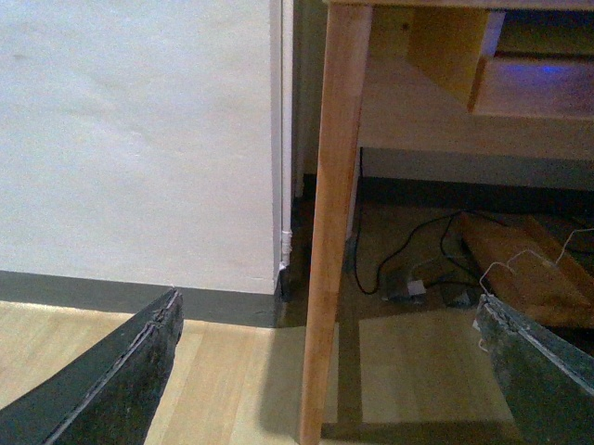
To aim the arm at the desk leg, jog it 4 centimeters right and 6 centimeters up.
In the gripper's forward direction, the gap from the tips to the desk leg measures 28 centimeters.
